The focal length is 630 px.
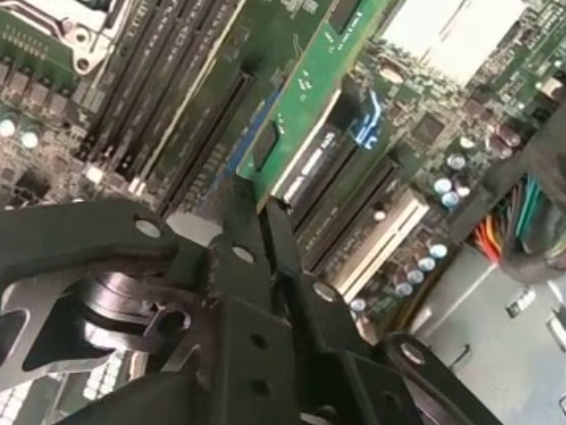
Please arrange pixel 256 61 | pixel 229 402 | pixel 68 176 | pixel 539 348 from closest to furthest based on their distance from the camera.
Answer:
1. pixel 229 402
2. pixel 539 348
3. pixel 256 61
4. pixel 68 176

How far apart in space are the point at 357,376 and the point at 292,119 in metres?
0.086

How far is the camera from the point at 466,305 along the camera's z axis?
1.021 feet

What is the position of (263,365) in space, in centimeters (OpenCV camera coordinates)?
(-0.3, 2.2, 9.0)

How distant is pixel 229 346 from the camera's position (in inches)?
3.56

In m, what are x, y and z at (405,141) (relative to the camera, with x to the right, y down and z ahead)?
(0.057, -0.033, 0.311)

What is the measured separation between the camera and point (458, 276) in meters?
0.328

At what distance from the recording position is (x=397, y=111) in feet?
0.995

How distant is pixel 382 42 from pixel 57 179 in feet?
0.563

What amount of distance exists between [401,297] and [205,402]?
10.86 inches

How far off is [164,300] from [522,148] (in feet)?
0.769

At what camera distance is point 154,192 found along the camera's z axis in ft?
1.047

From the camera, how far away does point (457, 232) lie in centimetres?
31.2

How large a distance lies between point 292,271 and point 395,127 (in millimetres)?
185

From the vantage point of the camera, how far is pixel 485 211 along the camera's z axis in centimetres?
30.1

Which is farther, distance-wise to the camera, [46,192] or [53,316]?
[46,192]

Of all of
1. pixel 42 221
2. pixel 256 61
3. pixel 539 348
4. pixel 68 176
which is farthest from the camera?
pixel 68 176

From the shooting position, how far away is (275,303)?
0.130m

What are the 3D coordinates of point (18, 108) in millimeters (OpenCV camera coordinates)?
(-130, -51, 298)

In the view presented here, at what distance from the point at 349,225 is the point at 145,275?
0.214 meters

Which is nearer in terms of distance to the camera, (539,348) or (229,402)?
(229,402)

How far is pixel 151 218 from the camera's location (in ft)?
0.396
